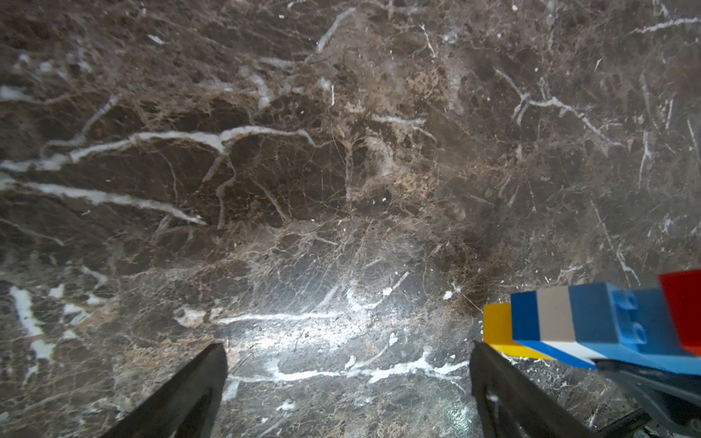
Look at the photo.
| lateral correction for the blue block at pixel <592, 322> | Right |
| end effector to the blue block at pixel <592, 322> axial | 3.6 cm |
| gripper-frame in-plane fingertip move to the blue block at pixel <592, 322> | Right by 13.8 cm, down by 2.2 cm |
